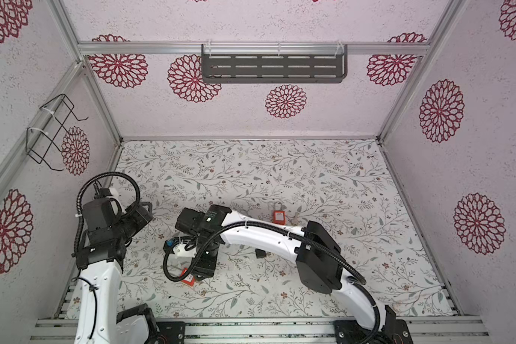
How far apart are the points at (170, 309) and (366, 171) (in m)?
0.873
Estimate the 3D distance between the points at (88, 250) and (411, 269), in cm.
91.4
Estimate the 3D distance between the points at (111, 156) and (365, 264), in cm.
108.4
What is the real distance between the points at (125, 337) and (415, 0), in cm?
117.6
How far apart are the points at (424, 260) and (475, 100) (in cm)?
50.9
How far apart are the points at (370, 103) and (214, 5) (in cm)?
72.8
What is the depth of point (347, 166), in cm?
114.4
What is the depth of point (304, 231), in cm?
55.2
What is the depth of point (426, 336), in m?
0.778
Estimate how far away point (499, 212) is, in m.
0.735
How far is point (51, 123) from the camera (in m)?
0.799
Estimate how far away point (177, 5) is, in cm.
85.1
